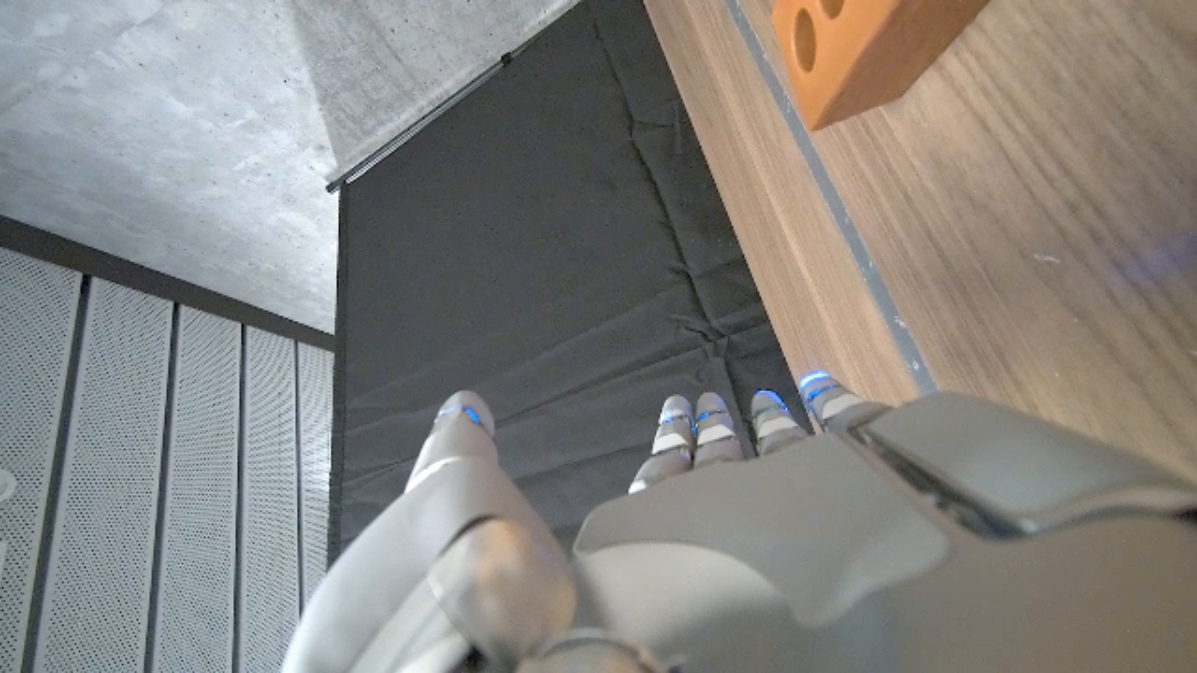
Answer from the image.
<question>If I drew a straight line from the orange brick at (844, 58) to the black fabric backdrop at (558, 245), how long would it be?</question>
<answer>25.5 inches</answer>
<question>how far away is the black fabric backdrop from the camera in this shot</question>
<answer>29.8 inches</answer>
